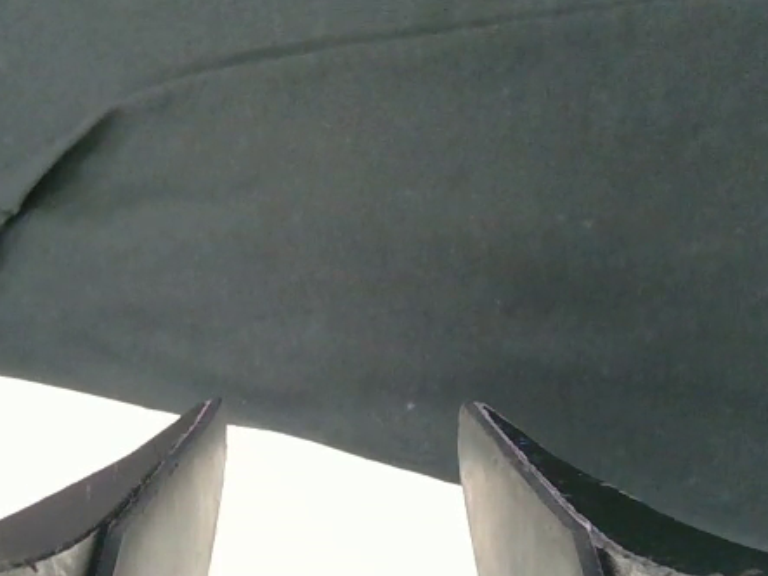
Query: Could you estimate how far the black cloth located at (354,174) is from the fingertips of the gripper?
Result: 8.1 cm
